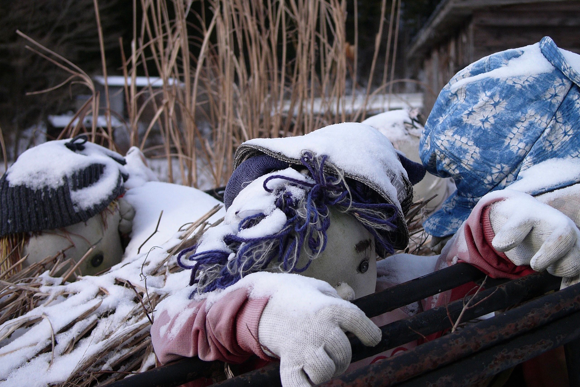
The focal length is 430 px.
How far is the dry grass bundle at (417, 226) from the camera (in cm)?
123.1
